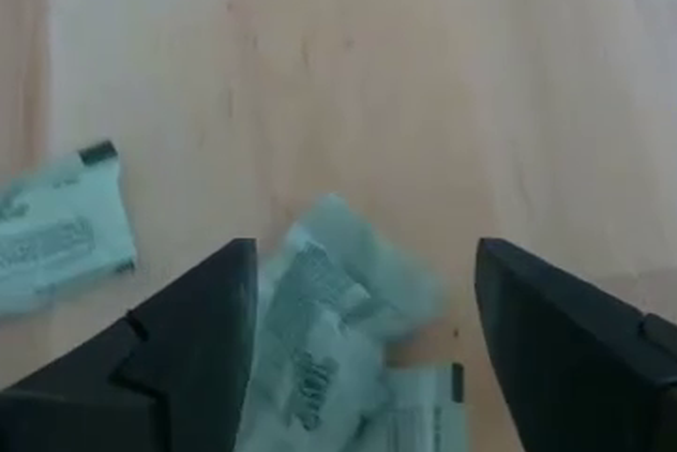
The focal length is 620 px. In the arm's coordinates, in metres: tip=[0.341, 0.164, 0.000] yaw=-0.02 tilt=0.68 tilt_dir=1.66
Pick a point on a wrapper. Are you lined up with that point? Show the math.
Wrapper: pixel (327, 331)
Where the gripper would land if lowered straight down: (381, 276)
Offset right in the image ≈ -0.011 m
Offset up in the image ≈ -0.010 m
Image right, in the arm's axes = (cos(yaw), sin(yaw)) = (cos(-0.02), sin(-0.02)) = (1.000, -0.020)
Image up, in the arm's axes = (-sin(yaw), cos(yaw)) = (0.020, 1.000)
Move = offset right · image right + offset up · image up = -0.011 · (1.000, -0.020) + (-0.010) · (0.020, 1.000) = (-0.011, -0.010) m
Goal = tip + move = (0.341, 0.164) + (-0.011, -0.010) = (0.330, 0.154) m
Length of the move = √((-0.011)² + (-0.010)²) = 0.015 m
Lined up (within 0.02 m)? 0.015 < 0.02, so yes
